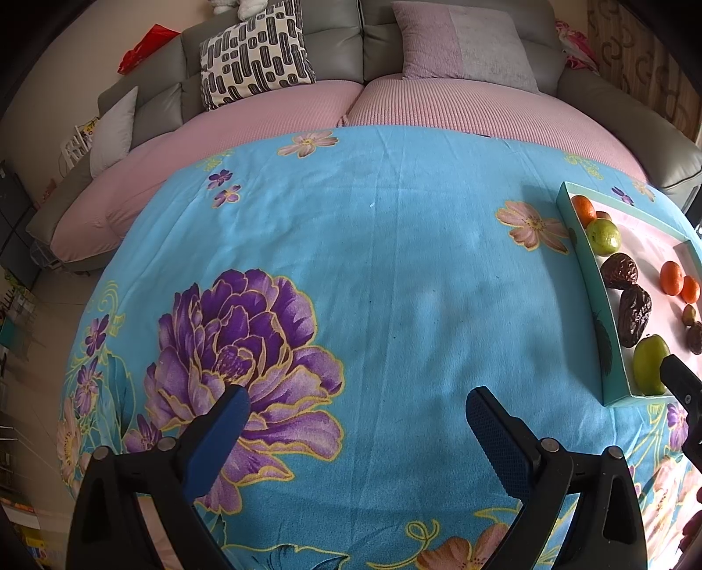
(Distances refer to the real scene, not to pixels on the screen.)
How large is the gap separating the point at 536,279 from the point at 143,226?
1.589ft

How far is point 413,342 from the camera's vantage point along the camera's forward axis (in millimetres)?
172

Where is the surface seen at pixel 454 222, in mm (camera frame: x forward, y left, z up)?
(225, -90, 79)

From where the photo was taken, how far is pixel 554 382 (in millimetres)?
142

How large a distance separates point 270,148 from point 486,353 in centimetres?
39.2

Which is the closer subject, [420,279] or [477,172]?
[420,279]

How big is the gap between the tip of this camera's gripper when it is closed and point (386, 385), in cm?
3.8

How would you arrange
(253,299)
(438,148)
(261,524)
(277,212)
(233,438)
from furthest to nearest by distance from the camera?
(438,148), (277,212), (253,299), (261,524), (233,438)

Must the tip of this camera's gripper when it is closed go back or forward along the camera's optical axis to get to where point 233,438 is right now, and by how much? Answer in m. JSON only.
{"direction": "back", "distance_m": 0.043}

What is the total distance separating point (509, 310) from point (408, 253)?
9.1 centimetres

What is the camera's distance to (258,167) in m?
0.316

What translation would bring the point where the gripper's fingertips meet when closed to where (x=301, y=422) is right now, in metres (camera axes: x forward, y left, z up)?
(0.024, 0.034, -0.036)

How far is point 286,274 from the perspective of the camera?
0.213 meters

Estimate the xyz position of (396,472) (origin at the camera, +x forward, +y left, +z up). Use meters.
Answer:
(0.132, -0.023, -0.093)

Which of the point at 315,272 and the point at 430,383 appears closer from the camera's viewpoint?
the point at 430,383

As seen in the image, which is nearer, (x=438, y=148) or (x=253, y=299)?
(x=253, y=299)

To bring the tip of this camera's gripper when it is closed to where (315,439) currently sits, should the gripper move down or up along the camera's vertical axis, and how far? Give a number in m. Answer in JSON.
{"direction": "down", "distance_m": 0.044}

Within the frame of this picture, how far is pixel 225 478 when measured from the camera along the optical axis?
136 millimetres

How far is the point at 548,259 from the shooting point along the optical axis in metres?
0.193

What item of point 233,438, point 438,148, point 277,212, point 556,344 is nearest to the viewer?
point 233,438

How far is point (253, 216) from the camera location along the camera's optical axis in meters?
0.262

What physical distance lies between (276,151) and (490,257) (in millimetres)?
323

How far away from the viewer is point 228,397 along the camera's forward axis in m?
0.091

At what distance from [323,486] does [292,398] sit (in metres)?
0.060

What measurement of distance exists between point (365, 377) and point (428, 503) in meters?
0.088

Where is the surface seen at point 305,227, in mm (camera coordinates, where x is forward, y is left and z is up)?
(243, 47, 77)

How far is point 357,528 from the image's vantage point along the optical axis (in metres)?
0.115
